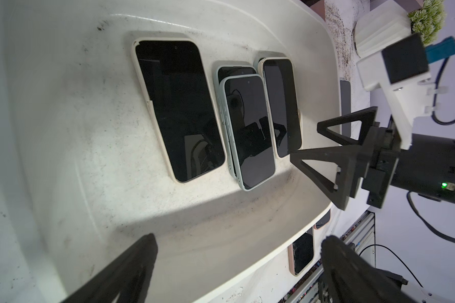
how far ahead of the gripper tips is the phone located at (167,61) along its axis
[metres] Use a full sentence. Along the tool axis, the phone located at (167,61) sits beyond the tool tip by 0.146 m.
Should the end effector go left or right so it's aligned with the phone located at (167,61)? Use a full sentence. Horizontally, the phone located at (167,61) is offset from the gripper to the left.
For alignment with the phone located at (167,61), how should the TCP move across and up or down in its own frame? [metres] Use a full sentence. Aligning the claw with the phone located at (167,61) in the gripper's own frame takes 0.081 m to the left and 0.082 m up.
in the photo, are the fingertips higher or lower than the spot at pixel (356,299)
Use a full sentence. The fingertips are higher in the photo.
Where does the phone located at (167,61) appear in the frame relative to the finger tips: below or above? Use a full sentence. The phone located at (167,61) appears above the finger tips in the frame.
